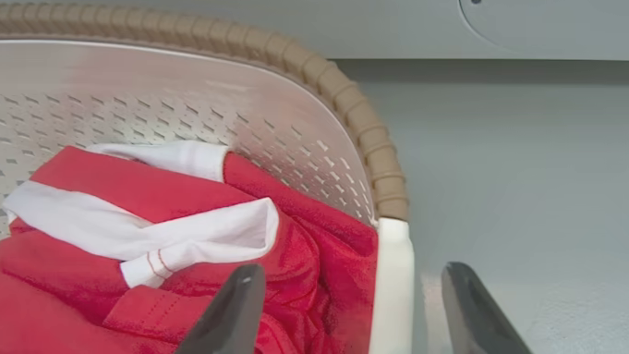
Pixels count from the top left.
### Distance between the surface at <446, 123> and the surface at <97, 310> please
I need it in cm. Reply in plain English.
The surface at <446, 123> and the surface at <97, 310> sit about 20.3 cm from each other.

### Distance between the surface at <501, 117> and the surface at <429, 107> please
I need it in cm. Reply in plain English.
The surface at <501, 117> and the surface at <429, 107> sit about 4.3 cm from each other.

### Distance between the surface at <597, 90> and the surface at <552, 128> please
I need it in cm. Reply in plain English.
The surface at <597, 90> and the surface at <552, 128> sit about 3.4 cm from each other.

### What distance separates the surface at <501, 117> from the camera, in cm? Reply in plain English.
In this image, the depth of the surface at <501, 117> is roughly 26.5 cm.

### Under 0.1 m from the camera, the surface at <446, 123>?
no

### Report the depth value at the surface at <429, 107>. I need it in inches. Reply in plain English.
The depth of the surface at <429, 107> is 10.7 in.

